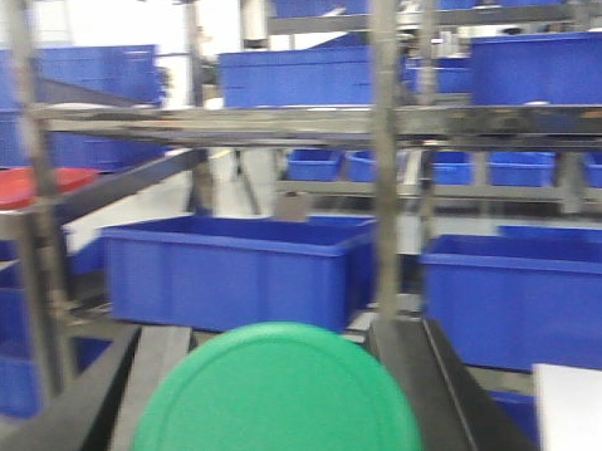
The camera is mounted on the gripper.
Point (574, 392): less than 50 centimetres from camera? No
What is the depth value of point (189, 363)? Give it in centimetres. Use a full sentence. The camera sees point (189, 363) at a depth of 8 centimetres.
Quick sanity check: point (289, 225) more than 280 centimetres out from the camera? No
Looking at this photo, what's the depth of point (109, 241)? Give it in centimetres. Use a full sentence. Point (109, 241) appears at a camera distance of 114 centimetres.
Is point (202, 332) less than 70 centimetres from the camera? No
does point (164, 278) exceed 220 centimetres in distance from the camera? No
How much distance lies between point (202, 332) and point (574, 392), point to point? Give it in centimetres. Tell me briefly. Straight-line distance, point (202, 332) to point (574, 392): 61 centimetres.
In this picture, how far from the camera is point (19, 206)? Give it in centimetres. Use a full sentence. From the lens, point (19, 206) is about 122 centimetres away.
